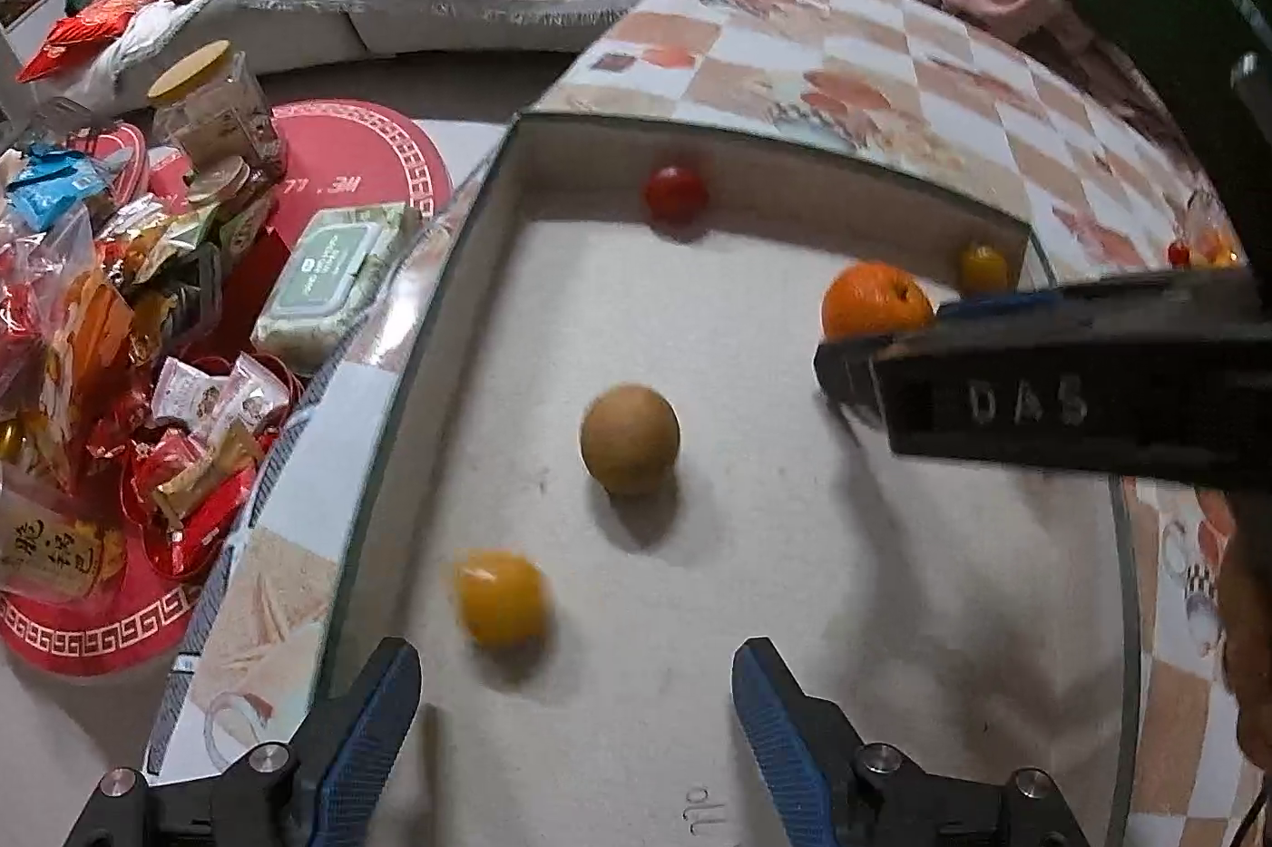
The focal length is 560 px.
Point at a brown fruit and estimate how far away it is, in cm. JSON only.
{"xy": [627, 431], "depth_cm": 12.7}
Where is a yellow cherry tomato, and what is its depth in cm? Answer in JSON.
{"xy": [502, 590], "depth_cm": 12.3}
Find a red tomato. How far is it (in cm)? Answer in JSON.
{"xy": [678, 197], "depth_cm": 17.2}
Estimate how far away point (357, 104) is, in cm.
54.9
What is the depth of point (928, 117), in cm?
22.0
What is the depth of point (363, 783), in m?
0.080
